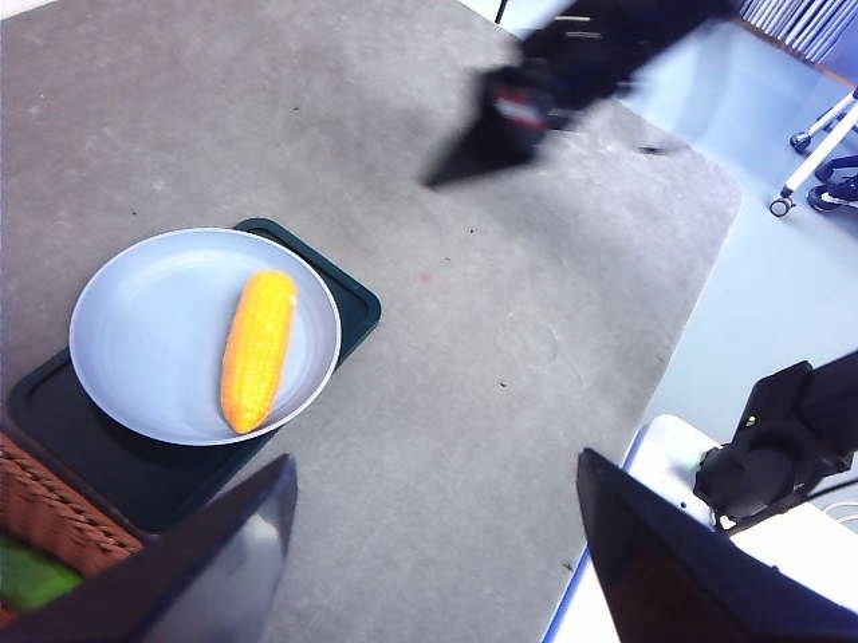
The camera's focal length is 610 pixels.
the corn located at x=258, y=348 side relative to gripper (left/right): Left
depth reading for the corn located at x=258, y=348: 481 mm
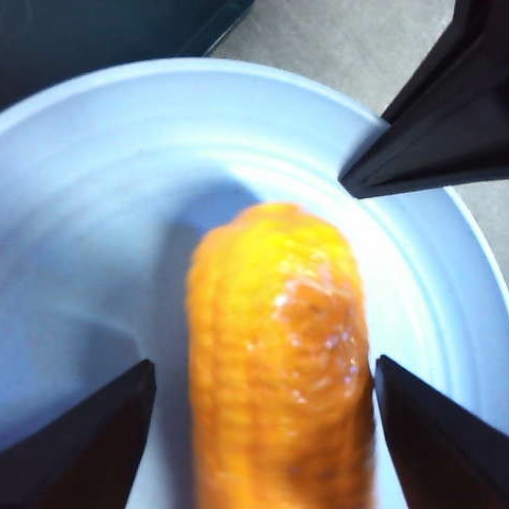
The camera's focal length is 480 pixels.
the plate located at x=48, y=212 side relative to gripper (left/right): Left
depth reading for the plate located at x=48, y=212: 123 mm
